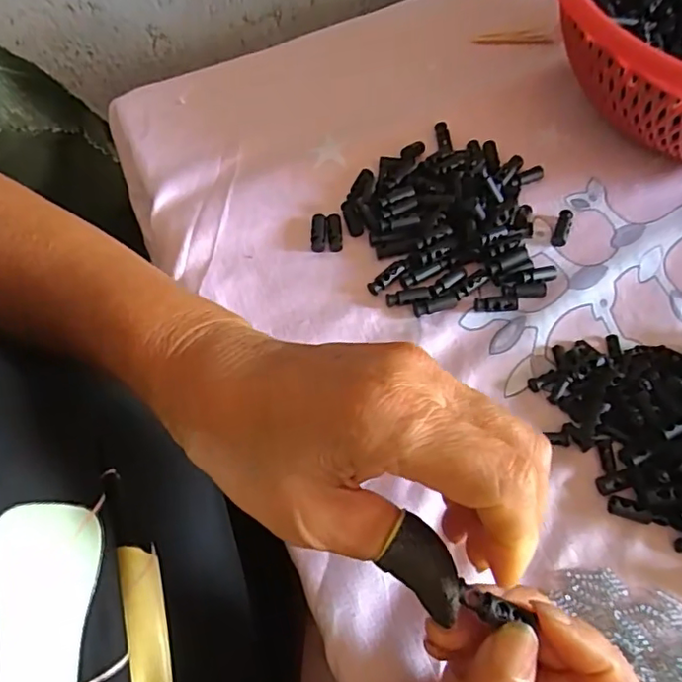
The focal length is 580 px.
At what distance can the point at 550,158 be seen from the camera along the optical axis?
0.391 meters

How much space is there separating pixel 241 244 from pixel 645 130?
259 mm

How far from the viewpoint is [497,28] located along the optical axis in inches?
17.99

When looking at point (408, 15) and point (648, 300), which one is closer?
point (648, 300)

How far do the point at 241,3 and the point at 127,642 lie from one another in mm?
695

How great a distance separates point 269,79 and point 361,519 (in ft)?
1.192

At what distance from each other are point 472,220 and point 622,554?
19.8cm

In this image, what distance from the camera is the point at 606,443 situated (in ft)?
0.969

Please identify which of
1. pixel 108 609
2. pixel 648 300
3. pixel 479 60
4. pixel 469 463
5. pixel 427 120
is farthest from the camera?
pixel 479 60

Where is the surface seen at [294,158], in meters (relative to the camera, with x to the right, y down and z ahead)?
(-0.032, -0.124, 0.392)

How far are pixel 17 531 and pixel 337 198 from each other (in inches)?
10.31

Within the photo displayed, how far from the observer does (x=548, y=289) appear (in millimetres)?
340

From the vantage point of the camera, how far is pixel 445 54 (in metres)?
0.439

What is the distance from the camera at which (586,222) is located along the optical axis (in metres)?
0.366

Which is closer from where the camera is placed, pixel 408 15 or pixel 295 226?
pixel 295 226

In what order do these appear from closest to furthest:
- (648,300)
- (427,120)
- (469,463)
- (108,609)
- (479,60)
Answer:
1. (469,463)
2. (108,609)
3. (648,300)
4. (427,120)
5. (479,60)

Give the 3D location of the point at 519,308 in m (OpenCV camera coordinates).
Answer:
(0.104, -0.019, 0.335)

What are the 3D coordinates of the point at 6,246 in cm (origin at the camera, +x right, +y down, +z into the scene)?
(-14.7, -4.1, 25.2)

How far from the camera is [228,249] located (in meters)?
0.359

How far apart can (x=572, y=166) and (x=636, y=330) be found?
128 mm

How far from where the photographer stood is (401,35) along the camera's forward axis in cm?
45.6

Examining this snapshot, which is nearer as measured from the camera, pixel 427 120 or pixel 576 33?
pixel 576 33

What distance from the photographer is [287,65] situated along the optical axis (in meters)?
0.445
